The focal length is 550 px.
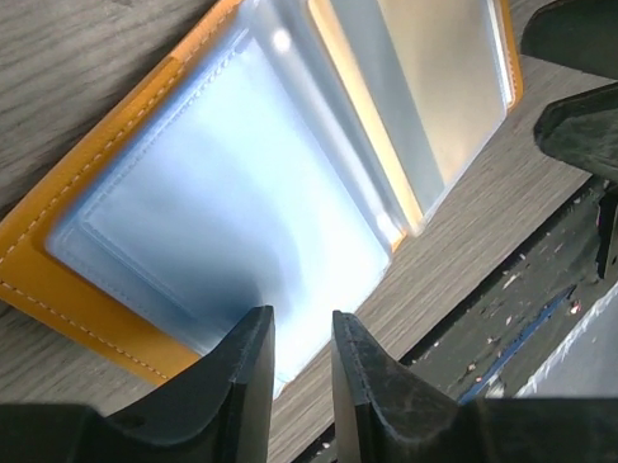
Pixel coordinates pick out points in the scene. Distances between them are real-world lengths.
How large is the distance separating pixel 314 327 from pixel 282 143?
6.1 centimetres

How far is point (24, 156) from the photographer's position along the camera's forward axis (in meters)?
0.10

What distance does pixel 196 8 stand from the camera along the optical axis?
117mm

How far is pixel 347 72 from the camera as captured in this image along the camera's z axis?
138 millimetres

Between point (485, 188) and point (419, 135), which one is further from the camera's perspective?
point (485, 188)

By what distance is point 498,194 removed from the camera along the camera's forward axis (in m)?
0.23

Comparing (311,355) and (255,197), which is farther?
(311,355)

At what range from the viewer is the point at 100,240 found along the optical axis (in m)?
0.11

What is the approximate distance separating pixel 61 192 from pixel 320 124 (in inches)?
2.51

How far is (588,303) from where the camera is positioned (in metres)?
0.36

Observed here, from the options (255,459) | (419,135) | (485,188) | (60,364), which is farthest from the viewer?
(485,188)

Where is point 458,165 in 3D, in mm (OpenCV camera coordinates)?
(51, -22, 187)

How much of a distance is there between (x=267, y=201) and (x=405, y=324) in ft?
0.35

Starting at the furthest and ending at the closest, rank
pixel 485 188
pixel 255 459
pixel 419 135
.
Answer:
pixel 485 188 → pixel 419 135 → pixel 255 459

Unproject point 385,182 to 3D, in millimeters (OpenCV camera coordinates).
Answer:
(23, -15, 163)

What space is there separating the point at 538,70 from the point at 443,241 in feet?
0.26

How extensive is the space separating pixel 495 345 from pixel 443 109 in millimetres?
165

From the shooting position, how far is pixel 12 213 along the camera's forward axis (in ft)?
0.34

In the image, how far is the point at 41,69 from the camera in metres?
0.10

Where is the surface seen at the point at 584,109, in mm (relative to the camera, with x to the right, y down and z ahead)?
(64, -28, 128)

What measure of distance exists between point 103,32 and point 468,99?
11.6 cm

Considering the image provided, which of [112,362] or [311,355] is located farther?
[311,355]

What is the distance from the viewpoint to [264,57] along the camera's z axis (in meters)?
0.12
